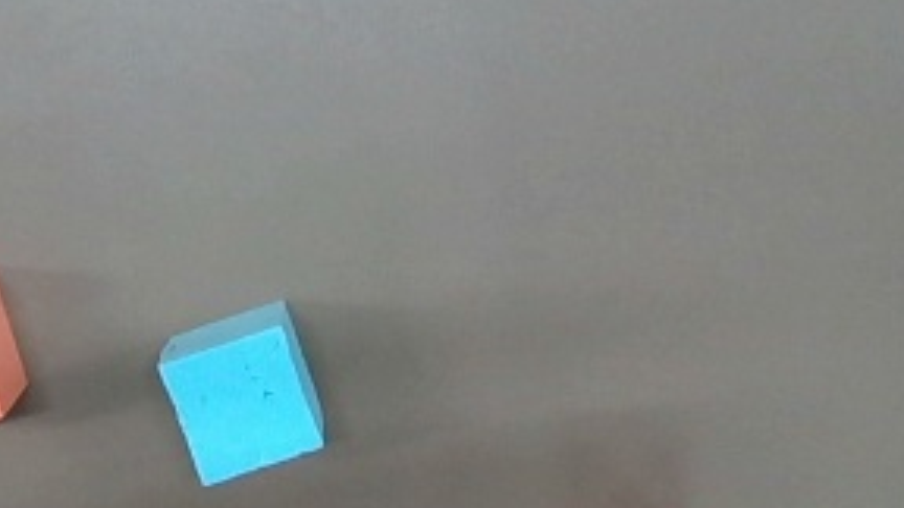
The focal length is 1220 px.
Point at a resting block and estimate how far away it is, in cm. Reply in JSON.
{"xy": [240, 384], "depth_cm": 52.6}
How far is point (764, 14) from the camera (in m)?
0.570
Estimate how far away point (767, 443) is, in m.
0.602
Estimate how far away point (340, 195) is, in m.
0.583
